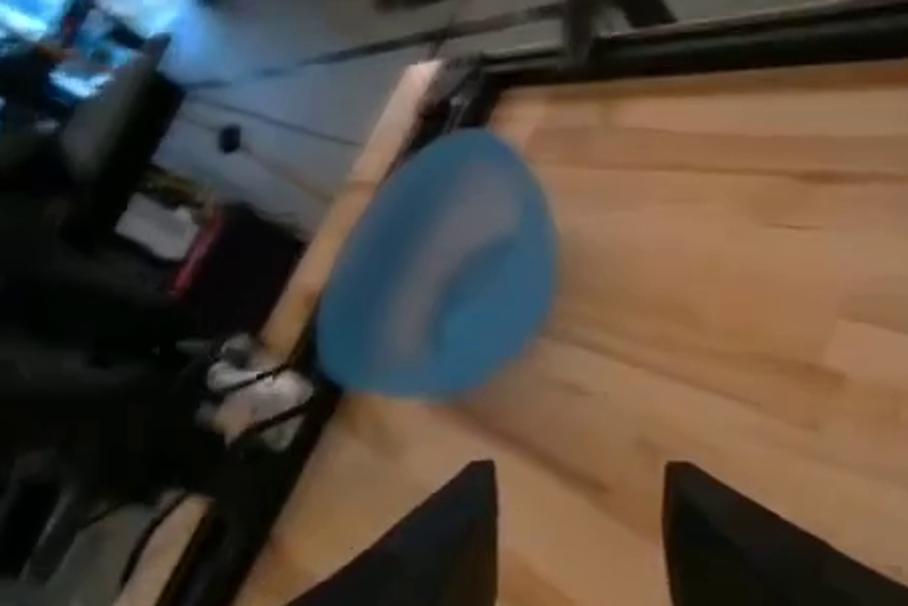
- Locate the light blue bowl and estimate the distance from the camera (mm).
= (434, 263), 455 millimetres
